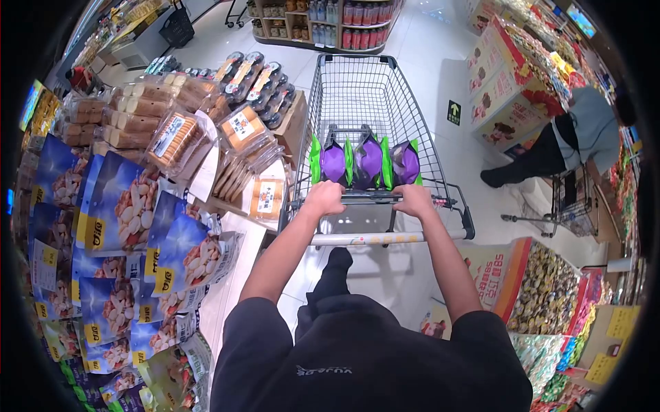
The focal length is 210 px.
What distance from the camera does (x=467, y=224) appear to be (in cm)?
48.9

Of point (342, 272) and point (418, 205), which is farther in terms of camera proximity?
point (342, 272)

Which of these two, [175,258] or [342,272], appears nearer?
[175,258]

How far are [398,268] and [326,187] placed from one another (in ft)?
3.470

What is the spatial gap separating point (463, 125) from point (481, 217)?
2.644 feet

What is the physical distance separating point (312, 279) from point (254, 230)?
0.761 metres

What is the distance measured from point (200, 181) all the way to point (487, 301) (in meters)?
1.247

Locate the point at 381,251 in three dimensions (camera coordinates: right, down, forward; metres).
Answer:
(0.335, 0.282, 1.385)

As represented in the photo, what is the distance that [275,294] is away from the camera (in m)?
0.340

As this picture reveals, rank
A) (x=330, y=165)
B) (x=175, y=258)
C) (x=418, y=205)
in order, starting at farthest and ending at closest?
(x=330, y=165) → (x=418, y=205) → (x=175, y=258)

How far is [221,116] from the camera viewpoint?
70.1 centimetres

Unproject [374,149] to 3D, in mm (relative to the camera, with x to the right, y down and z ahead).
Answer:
(146, -206, 695)

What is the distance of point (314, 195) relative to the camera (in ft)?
1.661

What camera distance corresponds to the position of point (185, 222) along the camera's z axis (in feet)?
1.186

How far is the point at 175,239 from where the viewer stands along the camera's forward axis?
0.355 metres

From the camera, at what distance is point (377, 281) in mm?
1333

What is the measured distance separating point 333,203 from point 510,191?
1.703 metres

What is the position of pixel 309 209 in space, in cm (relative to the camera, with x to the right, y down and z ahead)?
(-5.2, 0.0, 48.0)

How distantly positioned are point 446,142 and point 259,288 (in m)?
1.760

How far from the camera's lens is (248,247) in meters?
0.642

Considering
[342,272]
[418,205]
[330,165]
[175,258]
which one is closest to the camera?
[175,258]

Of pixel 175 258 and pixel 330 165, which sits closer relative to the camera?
pixel 175 258

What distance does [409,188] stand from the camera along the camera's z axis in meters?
0.513
